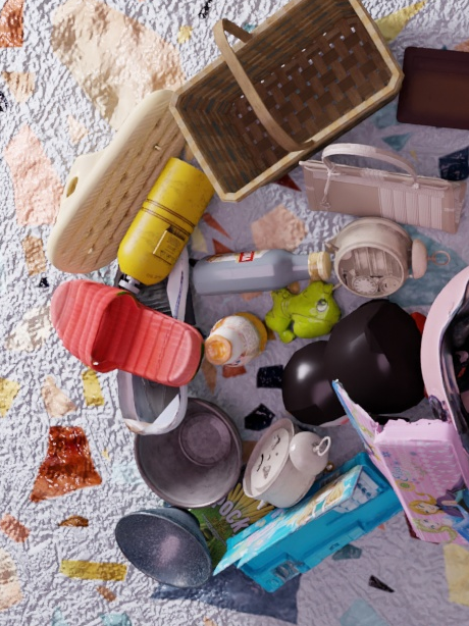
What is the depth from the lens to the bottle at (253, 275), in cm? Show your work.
Edges: (191, 277), (332, 263)
Real span across the view ~ 17.1 cm
Span in the image = sqrt((332 - 191)**2 + (277 - 263)**2) = 142 px
Focal length ~ 940 px
Distance from the camera = focal length * real span / span in the image = 940 * 17.1 / 142 = 113.2 cm
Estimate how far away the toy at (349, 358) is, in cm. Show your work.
Edges: (282, 376), (422, 376)
Real span across the view ~ 16.4 cm
Span in the image = 422 - 282 = 140 px
Distance from the camera = focal length * real span / span in the image = 940 * 16.4 / 140 = 110.1 cm
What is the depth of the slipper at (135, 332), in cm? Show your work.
Edges: (49, 313), (201, 357)
Real span across the view ~ 19.1 cm
Span in the image = sqrt((201 - 49)**2 + (357 - 313)**2) = 158 px
Distance from the camera = focal length * real span / span in the image = 940 * 19.1 / 158 = 113.6 cm
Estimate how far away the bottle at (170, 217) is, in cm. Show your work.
Edges: (195, 167), (126, 289)
Real span across the view ~ 17.0 cm
Span in the image = sqrt((195 - 126)**2 + (289 - 167)**2) = 140 px
Distance from the camera = focal length * real span / span in the image = 940 * 17.0 / 140 = 114.1 cm
